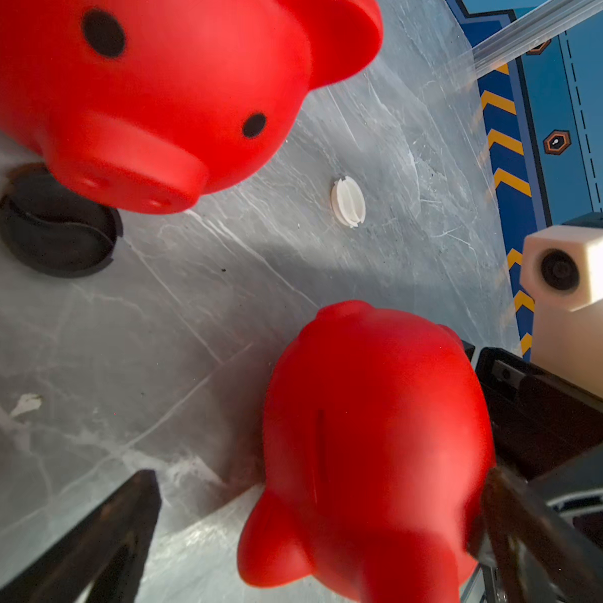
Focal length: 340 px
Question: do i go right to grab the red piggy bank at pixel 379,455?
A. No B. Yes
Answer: B

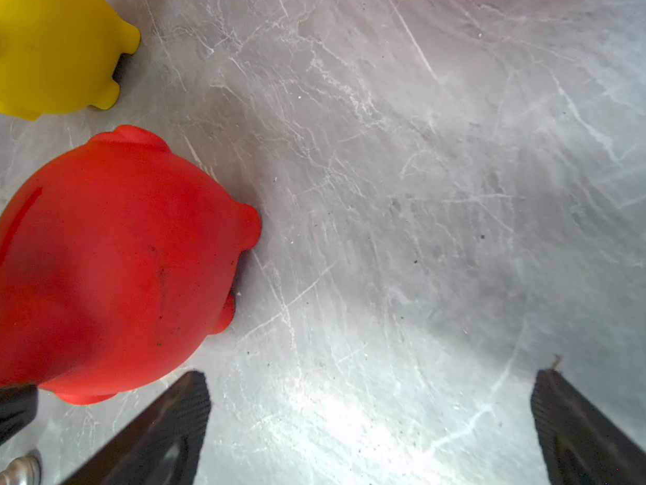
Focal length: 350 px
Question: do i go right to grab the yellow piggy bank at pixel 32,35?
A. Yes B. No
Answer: B

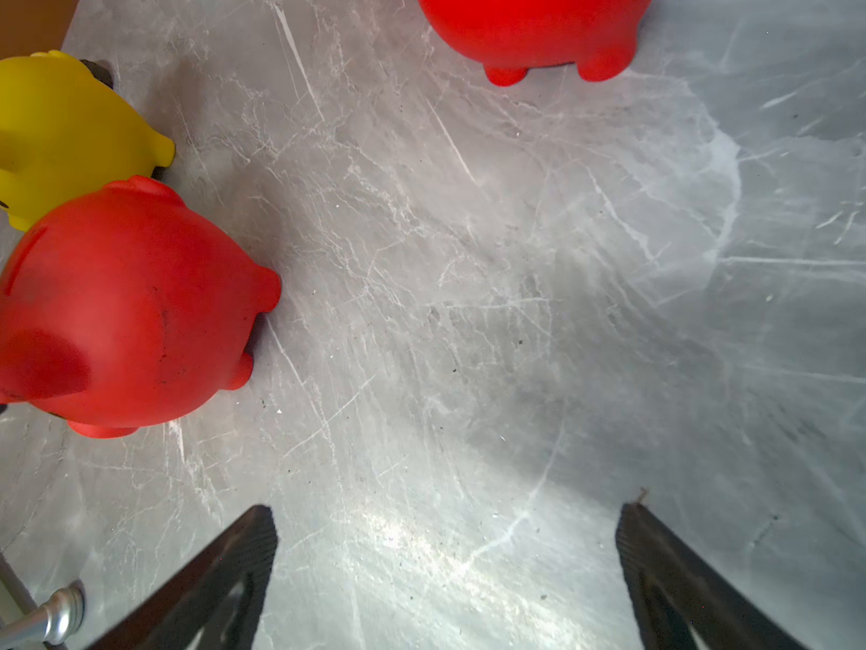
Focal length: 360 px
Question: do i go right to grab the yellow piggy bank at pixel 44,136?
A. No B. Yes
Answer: A

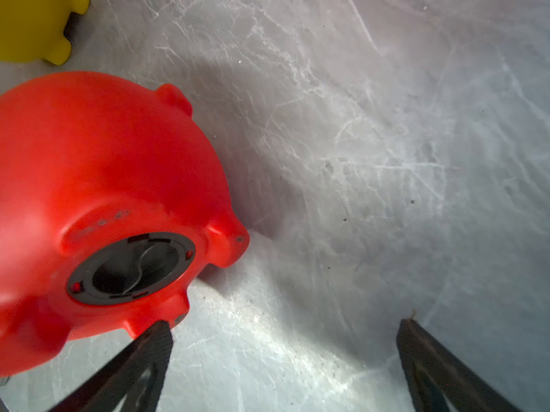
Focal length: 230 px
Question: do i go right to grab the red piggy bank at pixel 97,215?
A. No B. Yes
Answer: A

